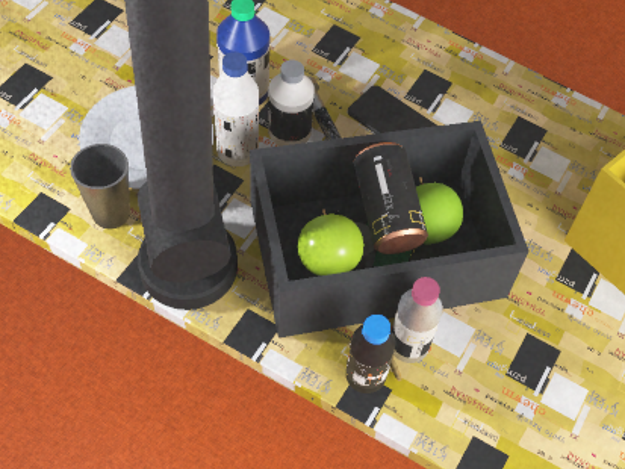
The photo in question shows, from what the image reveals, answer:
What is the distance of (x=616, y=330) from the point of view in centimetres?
119.2

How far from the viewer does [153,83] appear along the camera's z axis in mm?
863

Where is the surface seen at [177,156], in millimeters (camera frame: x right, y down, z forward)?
(-132, -77, 952)

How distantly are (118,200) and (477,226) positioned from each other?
0.461m

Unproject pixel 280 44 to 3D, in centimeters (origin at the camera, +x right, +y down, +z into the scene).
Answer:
(-4.7, -28.4, 141.8)

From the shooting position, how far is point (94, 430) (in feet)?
6.517

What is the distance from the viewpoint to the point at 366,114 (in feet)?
4.419

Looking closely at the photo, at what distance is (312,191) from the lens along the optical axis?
1251 millimetres

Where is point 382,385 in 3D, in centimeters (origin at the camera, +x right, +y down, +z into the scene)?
(8.4, 18.1, 113.3)

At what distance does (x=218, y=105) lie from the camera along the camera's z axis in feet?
3.941

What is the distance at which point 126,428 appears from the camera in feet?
6.530

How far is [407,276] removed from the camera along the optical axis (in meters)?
1.097

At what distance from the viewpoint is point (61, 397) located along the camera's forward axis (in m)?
2.021
